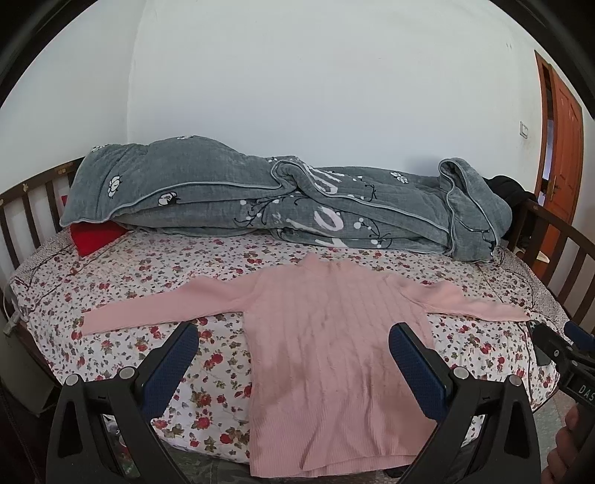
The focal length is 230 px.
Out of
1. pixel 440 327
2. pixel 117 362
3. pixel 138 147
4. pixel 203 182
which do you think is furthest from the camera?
pixel 138 147

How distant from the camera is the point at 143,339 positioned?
0.338 m

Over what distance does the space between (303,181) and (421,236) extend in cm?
44.0

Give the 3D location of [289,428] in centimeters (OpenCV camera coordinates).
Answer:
(-0.5, 23.2, 25.0)

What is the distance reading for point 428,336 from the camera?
369mm

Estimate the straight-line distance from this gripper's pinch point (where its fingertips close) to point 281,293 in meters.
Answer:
0.363

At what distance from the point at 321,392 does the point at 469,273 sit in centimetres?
64.0

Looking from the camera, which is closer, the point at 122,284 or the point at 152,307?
the point at 152,307

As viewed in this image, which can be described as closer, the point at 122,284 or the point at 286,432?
the point at 286,432

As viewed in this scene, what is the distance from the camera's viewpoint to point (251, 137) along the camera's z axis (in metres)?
0.880

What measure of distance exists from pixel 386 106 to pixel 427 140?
25.0 centimetres

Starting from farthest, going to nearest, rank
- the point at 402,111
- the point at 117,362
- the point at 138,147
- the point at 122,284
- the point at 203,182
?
the point at 402,111 > the point at 138,147 > the point at 203,182 > the point at 122,284 > the point at 117,362

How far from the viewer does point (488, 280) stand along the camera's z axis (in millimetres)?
573

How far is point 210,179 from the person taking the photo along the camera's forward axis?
0.631 m

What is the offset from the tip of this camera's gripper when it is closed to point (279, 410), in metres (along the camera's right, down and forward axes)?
(-0.021, 0.180, 0.142)

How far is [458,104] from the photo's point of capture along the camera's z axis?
0.704 metres

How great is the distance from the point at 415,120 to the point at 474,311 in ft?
2.773

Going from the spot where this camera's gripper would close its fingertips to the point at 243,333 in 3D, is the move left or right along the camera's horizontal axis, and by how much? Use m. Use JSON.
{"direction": "left", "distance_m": 0.090}

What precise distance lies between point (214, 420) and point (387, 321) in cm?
35.8

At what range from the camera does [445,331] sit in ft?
1.239

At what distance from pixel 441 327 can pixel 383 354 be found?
165mm

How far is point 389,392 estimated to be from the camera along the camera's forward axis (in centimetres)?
29.0

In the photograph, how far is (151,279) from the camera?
498 mm

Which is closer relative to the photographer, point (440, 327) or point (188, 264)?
point (440, 327)

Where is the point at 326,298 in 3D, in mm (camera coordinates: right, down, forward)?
(70, 86, 487)

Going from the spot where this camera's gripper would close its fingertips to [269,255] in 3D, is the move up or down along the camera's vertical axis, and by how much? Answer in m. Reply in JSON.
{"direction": "up", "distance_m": 0.043}

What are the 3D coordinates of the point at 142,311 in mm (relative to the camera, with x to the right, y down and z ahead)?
(-314, 109, 394)
